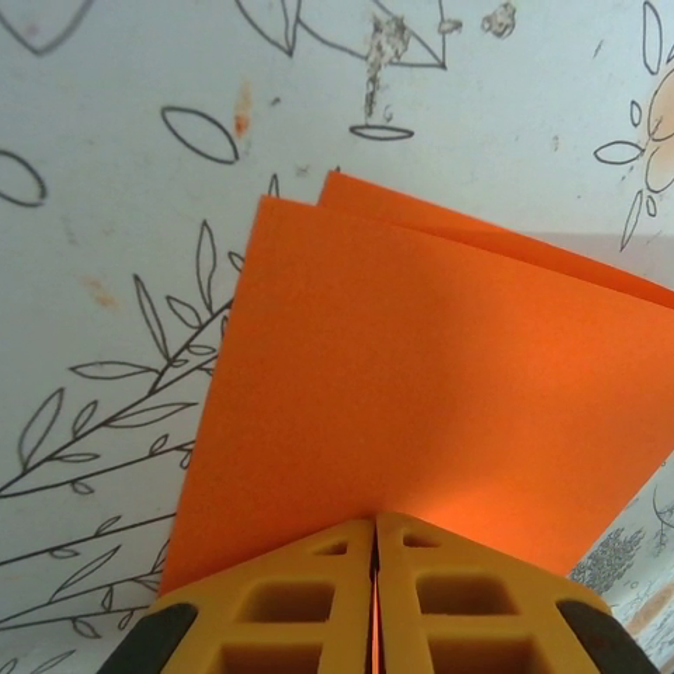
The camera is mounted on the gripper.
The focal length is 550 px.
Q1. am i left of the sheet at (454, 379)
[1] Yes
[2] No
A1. 1

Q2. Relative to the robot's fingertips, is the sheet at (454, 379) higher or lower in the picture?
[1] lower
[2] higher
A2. 2

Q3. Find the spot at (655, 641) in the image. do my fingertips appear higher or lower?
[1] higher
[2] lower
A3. 1

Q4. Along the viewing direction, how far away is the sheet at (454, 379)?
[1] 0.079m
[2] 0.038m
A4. 1

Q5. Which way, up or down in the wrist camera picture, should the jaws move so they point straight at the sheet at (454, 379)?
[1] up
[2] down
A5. 1

